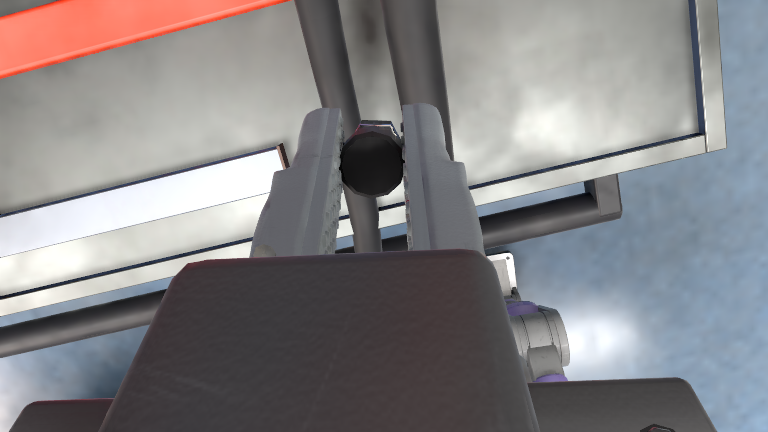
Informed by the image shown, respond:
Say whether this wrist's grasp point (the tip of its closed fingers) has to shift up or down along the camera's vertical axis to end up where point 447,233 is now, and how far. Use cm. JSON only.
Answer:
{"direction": "down", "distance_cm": 3.0}

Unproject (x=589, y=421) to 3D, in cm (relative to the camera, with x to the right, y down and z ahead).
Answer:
(2.3, 2.3, 5.9)

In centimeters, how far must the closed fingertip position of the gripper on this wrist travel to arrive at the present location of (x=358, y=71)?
15.5

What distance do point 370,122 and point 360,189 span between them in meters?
0.034

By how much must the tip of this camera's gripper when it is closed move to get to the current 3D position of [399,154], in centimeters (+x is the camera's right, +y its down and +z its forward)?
(0.8, 1.0, -2.1)

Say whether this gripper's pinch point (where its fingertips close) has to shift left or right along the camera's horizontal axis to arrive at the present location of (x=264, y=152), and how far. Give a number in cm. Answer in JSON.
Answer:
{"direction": "left", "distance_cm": 6.7}

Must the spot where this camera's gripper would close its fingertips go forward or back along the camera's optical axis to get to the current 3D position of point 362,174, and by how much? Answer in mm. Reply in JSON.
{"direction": "back", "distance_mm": 19}

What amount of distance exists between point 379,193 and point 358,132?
1.8cm

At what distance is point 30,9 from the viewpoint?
292 mm

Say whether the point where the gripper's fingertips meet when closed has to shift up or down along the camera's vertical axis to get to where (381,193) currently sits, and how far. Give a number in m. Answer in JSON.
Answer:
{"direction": "down", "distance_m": 0.020}

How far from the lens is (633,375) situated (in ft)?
4.586

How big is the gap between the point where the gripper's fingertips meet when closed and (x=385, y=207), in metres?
0.163

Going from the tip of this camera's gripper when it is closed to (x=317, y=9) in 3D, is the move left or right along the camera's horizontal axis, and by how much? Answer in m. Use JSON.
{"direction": "left", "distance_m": 0.024}

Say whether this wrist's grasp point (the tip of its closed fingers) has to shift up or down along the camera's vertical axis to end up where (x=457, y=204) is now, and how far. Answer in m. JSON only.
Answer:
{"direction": "down", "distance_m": 0.024}

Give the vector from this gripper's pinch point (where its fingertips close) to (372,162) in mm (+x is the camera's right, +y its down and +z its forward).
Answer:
(0, 12, -20)

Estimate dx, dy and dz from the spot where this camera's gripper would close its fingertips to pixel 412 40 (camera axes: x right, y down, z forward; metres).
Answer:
(0.016, -0.049, 0.063)

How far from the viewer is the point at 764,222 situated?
1.276 m

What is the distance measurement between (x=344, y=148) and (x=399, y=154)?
0.60 inches

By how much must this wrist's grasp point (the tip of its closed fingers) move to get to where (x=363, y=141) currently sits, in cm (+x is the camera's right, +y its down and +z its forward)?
(-0.2, 0.6, -2.2)

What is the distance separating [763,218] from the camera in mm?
1273
